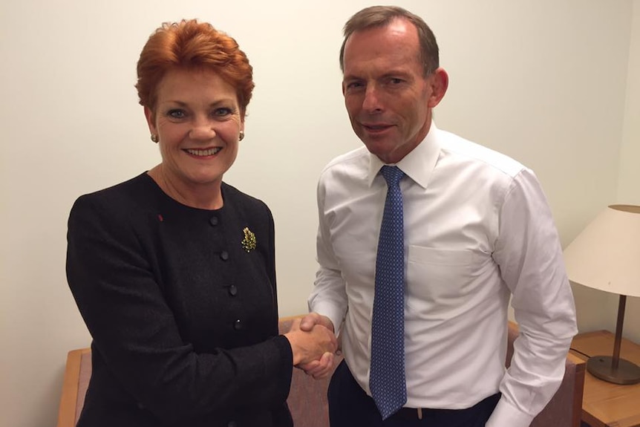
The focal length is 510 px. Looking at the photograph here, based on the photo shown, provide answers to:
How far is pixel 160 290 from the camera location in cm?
104

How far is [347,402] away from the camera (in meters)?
1.46

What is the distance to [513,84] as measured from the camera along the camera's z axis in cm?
238

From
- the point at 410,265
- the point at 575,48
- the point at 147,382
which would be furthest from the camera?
the point at 575,48

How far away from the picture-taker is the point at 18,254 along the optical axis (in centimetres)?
178

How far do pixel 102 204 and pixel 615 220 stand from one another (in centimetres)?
211

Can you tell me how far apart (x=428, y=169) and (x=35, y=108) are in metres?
1.33

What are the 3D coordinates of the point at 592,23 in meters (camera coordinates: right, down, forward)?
(1.31, -0.92, 2.45)

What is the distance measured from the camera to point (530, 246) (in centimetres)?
120

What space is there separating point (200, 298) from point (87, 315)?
224 millimetres

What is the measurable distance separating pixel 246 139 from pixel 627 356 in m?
2.12

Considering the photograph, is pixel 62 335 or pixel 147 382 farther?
pixel 62 335

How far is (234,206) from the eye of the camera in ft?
4.16

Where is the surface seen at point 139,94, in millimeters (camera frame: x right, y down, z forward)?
(-403, -265, 1130)

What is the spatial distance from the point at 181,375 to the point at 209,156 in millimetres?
461

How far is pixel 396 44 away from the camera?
1.18 m

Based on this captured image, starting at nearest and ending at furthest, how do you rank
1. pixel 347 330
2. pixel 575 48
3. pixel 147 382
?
pixel 147 382 < pixel 347 330 < pixel 575 48

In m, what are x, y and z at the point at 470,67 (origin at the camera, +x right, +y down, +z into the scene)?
(0.68, -0.65, 2.28)

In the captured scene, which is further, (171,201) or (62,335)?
(62,335)

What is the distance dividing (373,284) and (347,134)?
94 centimetres

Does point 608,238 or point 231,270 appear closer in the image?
point 231,270

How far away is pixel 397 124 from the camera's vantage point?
3.98 ft

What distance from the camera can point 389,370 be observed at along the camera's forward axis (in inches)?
50.3
